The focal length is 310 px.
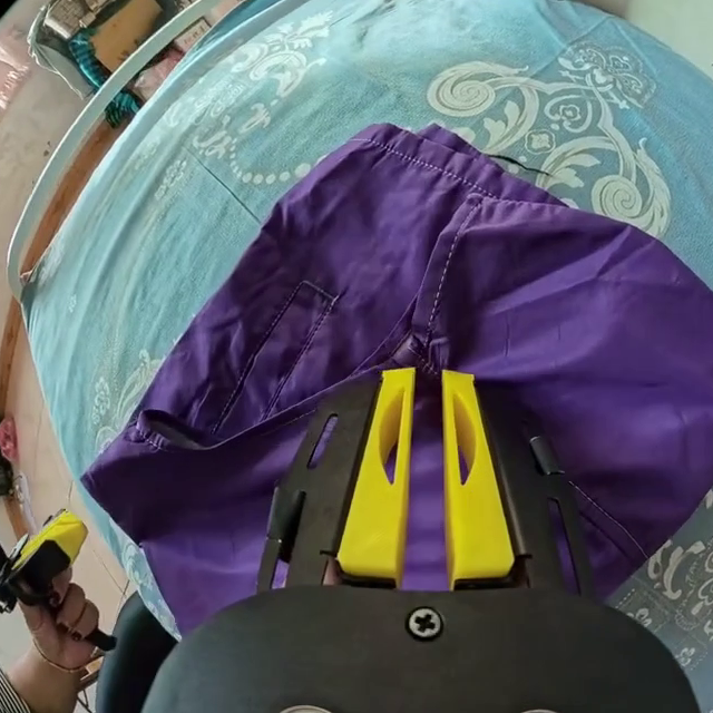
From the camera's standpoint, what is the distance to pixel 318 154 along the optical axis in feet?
0.954

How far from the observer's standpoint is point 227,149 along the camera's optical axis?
1.105 ft

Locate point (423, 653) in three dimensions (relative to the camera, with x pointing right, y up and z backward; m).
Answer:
(0.008, -0.048, -0.035)

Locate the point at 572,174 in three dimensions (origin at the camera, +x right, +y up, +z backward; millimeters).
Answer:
(182, 172, -208)

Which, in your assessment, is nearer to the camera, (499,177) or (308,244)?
(499,177)

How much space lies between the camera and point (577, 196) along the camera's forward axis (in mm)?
205

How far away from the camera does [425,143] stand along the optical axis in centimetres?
22.0

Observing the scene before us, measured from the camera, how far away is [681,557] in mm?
134

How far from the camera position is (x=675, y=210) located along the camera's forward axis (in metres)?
0.169

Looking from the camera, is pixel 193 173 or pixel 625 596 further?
pixel 193 173

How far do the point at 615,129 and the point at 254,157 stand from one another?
39.1 cm

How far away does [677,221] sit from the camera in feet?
0.551

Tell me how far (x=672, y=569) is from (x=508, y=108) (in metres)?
0.481

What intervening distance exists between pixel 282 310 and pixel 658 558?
395 millimetres

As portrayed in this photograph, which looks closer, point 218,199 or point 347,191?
point 347,191

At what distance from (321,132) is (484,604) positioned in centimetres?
38.9

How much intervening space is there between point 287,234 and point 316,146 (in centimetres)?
12.8

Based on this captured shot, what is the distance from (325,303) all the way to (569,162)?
25.5cm

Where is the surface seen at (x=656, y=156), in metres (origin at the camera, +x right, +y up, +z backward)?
(0.282, 0.216, -0.176)

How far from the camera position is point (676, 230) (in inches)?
6.62

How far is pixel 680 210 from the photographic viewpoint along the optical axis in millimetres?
167
